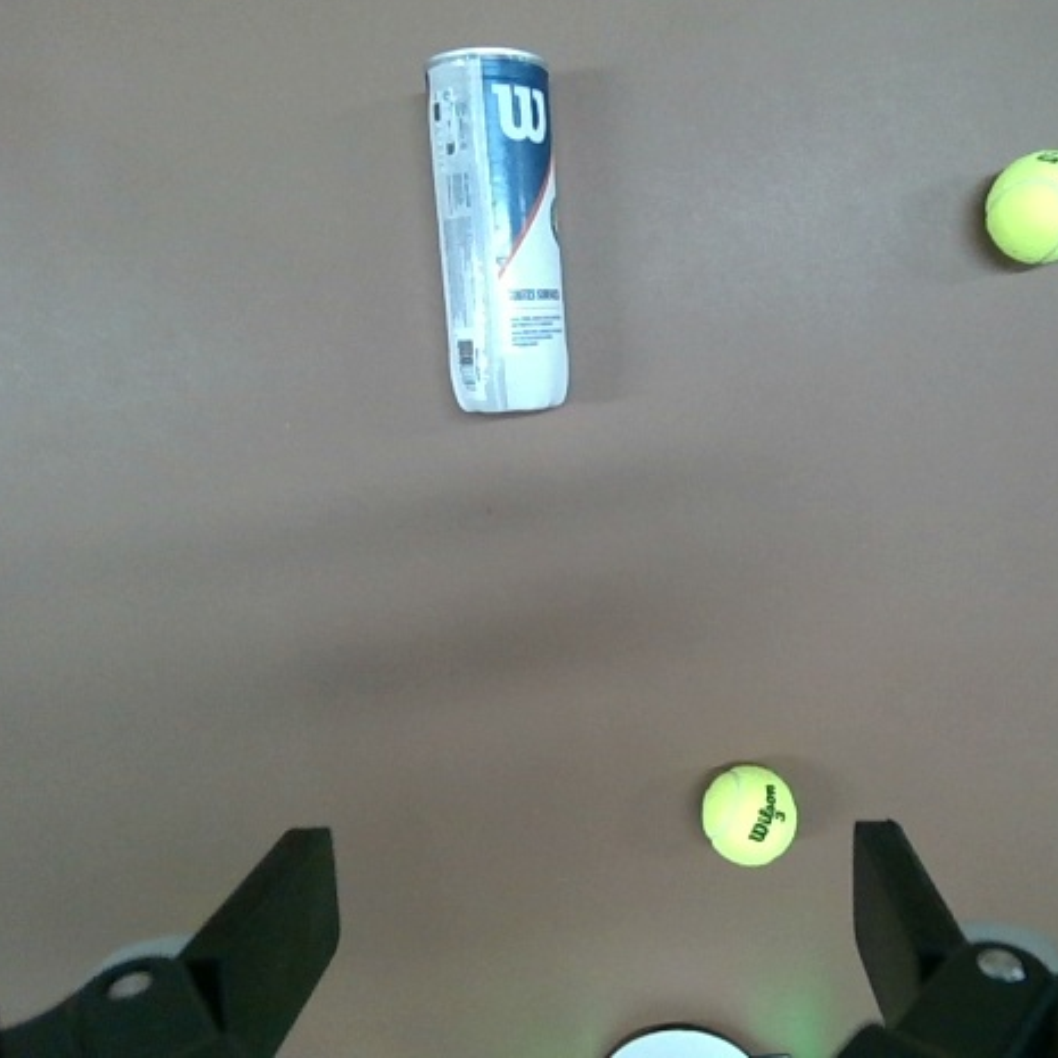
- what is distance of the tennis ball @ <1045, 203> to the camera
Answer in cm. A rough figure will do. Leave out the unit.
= 53
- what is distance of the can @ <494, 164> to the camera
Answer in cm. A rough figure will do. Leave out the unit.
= 52
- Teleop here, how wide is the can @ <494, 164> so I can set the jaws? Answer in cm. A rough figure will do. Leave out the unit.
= 7
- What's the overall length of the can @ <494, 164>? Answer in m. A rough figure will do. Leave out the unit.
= 0.21
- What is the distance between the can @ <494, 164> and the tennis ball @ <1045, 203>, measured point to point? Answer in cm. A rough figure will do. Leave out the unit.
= 33
